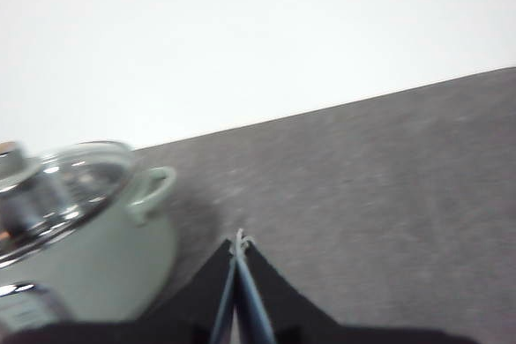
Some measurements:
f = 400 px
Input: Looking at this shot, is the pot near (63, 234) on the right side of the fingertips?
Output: Nope.
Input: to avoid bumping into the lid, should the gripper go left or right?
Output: Right.
